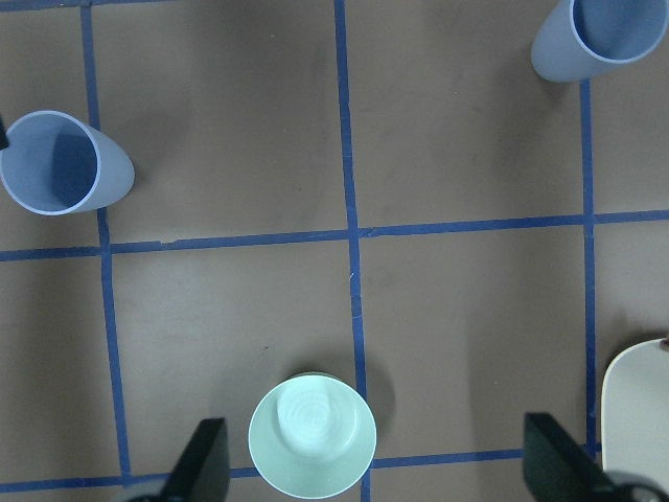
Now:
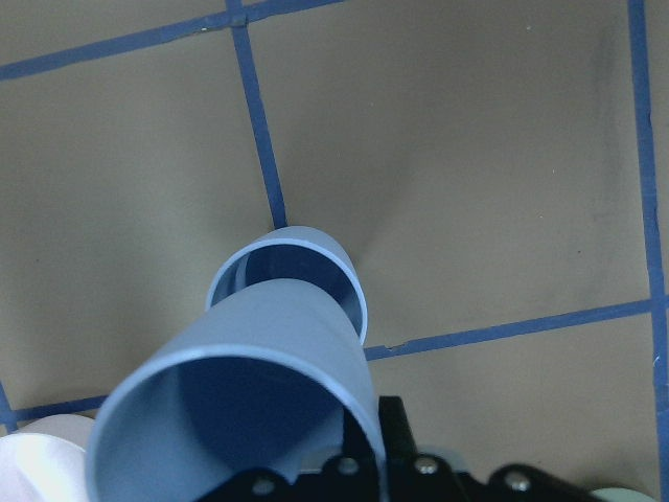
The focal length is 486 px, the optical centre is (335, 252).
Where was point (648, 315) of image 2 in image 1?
[346, 241]
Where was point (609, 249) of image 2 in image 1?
[320, 190]
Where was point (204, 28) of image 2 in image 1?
[61, 4]
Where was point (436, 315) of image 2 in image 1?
[199, 222]
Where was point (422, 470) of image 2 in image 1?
on the gripper
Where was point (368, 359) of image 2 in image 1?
[147, 250]
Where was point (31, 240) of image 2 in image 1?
out of view
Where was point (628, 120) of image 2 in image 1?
[333, 104]
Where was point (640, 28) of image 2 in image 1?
[342, 47]
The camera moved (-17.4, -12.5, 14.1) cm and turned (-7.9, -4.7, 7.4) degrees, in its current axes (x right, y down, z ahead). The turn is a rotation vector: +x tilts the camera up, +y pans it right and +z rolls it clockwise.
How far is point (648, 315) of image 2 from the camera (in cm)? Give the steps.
Match in image 1: (346, 241)
Lens distortion: small
Without the rotation = (346, 241) rotated by (7.9, 4.7, -7.4) degrees = (380, 169)
Parallax in x = 380 − 648 = -268 px
Pixels from centre = 380 − 335 = 45 px
Depth = (focal length × move right − pixels from centre × move ahead) / parallax = (486 × (-17.4) − 45 × 14.1) / (-268) = (-8456.4 − 634.5) / (-268) = -9090.9 / (-268) = 33.9 cm
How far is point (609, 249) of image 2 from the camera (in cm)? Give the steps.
Match in image 1: (320, 190)
Lens distortion: small
Without the rotation = (320, 190) rotated by (7.9, 4.7, -7.4) degrees = (347, 120)
Parallax in x = 347 − 609 = -262 px
Pixels from centre = 347 − 335 = 12 px
Depth = (focal length × move right − pixels from centre × move ahead) / parallax = (486 × (-17.4) − 12 × 14.1) / (-262) = (-8456.4 − 169.2) / (-262) = -8625.6 / (-262) = 32.9 cm
